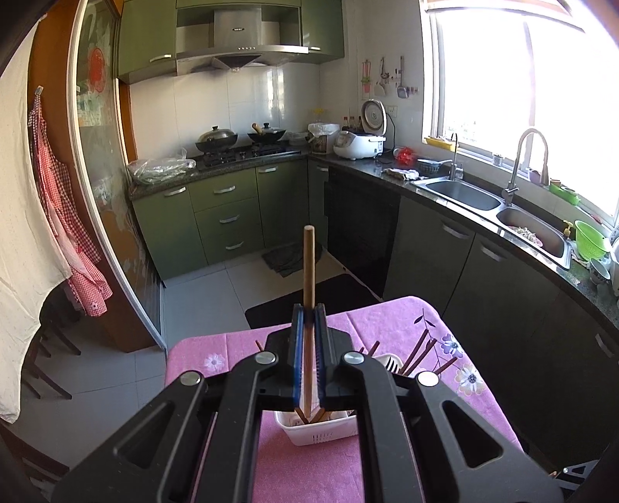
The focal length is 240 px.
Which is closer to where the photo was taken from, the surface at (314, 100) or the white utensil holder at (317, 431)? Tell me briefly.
The white utensil holder at (317, 431), it seems.
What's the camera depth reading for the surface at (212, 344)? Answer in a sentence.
The depth is 44 cm.
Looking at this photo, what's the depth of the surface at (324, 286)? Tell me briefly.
Maybe 162 cm.
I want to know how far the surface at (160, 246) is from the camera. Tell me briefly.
145 cm or so.
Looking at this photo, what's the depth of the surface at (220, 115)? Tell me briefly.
Maybe 164 cm.
